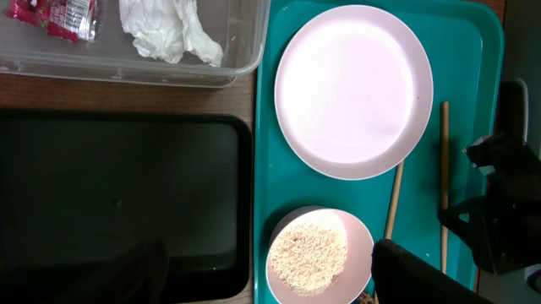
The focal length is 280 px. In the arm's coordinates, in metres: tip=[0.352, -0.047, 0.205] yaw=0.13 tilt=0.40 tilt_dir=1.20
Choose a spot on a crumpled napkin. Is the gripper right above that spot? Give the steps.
Crumpled napkin: pixel (169, 33)
Where the gripper would land: (231, 163)
Offset right in the picture ≈ -0.057 m
Offset up in the picture ≈ 0.122 m
Picture right, in the arm's axes = (cos(yaw), sin(yaw)) = (cos(0.13), sin(0.13)) = (0.992, 0.130)
Picture up, in the arm's axes = (-sin(yaw), cos(yaw)) = (-0.130, 0.992)
Move = offset right × picture right + offset up × picture up = -0.057 × (0.992, 0.130) + 0.122 × (-0.130, 0.992) = (-0.072, 0.114) m
New position = tip + move = (0.352, -0.047) + (-0.072, 0.114) = (0.280, 0.067) m
Length of the move = √((-0.072)² + 0.114²) = 0.135 m
Lined up (within 0.02 m)? 0.135 ≥ 0.02, so no
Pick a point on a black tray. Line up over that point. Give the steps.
Black tray: pixel (118, 203)
Where the gripper would land: (231, 163)
Offset right in the picture ≈ -0.116 m
Offset up in the picture ≈ -0.040 m
Picture right, in the arm's axes = (cos(yaw), sin(yaw)) = (cos(0.13), sin(0.13)) = (0.992, 0.130)
Picture up, in the arm's axes = (-sin(yaw), cos(yaw)) = (-0.130, 0.992)
Move = offset right × picture right + offset up × picture up = -0.116 × (0.992, 0.130) + (-0.040) × (-0.130, 0.992) = (-0.110, -0.055) m
New position = tip + move = (0.352, -0.047) + (-0.110, -0.055) = (0.242, -0.102) m
Length of the move = √((-0.110)² + (-0.055)²) = 0.123 m
Already lined up (within 0.02 m)? 0.123 ≥ 0.02, so no
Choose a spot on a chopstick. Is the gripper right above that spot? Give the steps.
Chopstick: pixel (444, 143)
Where the gripper would land: (231, 163)
Offset right in the picture ≈ 0.267 m
Offset up in the picture ≈ 0.022 m
Picture right, in the arm's axes = (cos(yaw), sin(yaw)) = (cos(0.13), sin(0.13)) = (0.992, 0.130)
Picture up, in the arm's axes = (-sin(yaw), cos(yaw)) = (-0.130, 0.992)
Move = offset right × picture right + offset up × picture up = 0.267 × (0.992, 0.130) + 0.022 × (-0.130, 0.992) = (0.262, 0.057) m
New position = tip + move = (0.352, -0.047) + (0.262, 0.057) = (0.614, 0.010) m
Length of the move = √(0.262² + 0.057²) = 0.268 m
Lined up (within 0.02 m)? 0.268 ≥ 0.02, so no
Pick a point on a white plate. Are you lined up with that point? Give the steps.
White plate: pixel (353, 91)
Where the gripper would land: (231, 163)
Offset right in the picture ≈ 0.139 m
Offset up in the picture ≈ 0.082 m
Picture right, in the arm's axes = (cos(yaw), sin(yaw)) = (cos(0.13), sin(0.13)) = (0.992, 0.130)
Picture up, in the arm's axes = (-sin(yaw), cos(yaw)) = (-0.130, 0.992)
Move = offset right × picture right + offset up × picture up = 0.139 × (0.992, 0.130) + 0.082 × (-0.130, 0.992) = (0.127, 0.099) m
New position = tip + move = (0.352, -0.047) + (0.127, 0.099) = (0.479, 0.052) m
Length of the move = √(0.127² + 0.099²) = 0.161 m
Lined up (within 0.02 m)? 0.161 ≥ 0.02, so no
